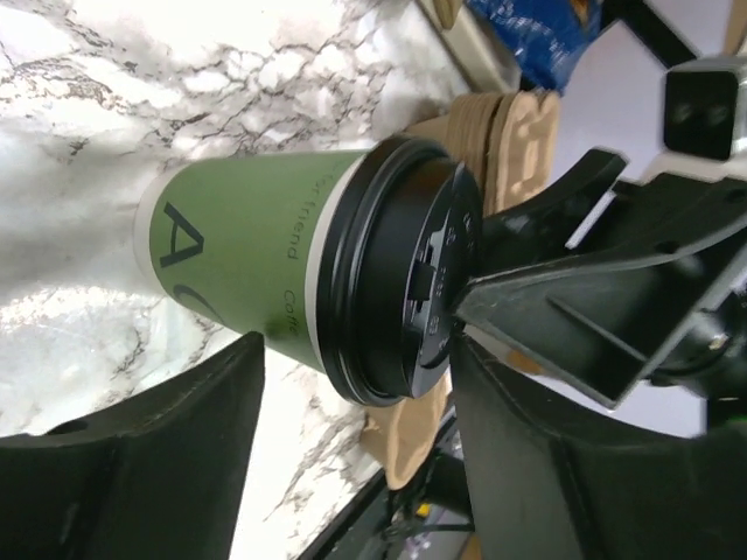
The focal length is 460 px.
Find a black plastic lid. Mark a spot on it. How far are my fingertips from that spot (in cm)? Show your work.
Where the fingertips would meet: at (357, 343), depth ≈ 14.9 cm
Black plastic lid: at (400, 247), depth ≈ 11.7 cm
Forward = object depth − fingertip depth = 11.7 − 14.9 = -3.2 cm
Right of the fingertips ≈ 1.3 cm
Down from the fingertips ≈ -2.8 cm
Straight-line distance = √(forward² + right² + down²) = √((-3.2)² + 1.3² + (-2.8)²) = 4.4 cm
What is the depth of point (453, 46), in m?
0.380
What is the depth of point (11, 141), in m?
0.139
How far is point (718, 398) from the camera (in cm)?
25.4
